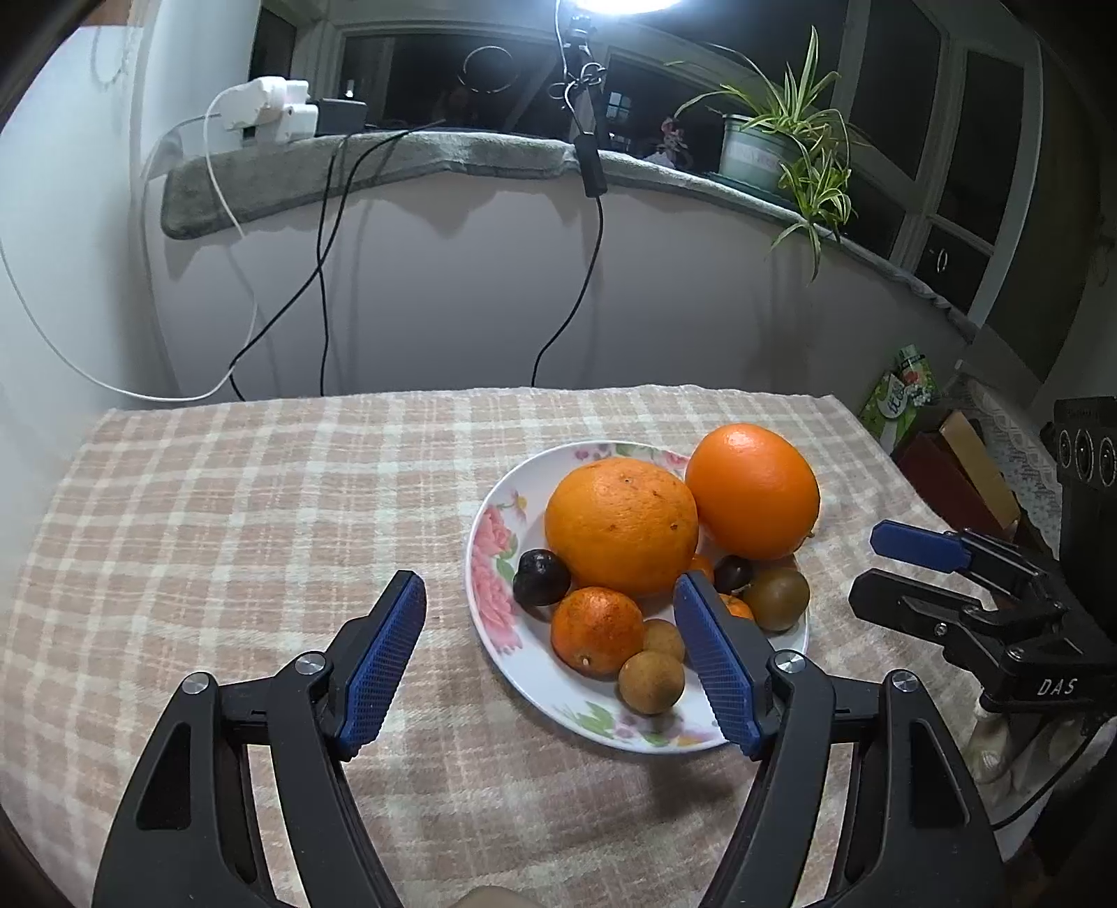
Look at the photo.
the small dark round fruit seen at x=541, y=581 grasp width - 2.5 cm
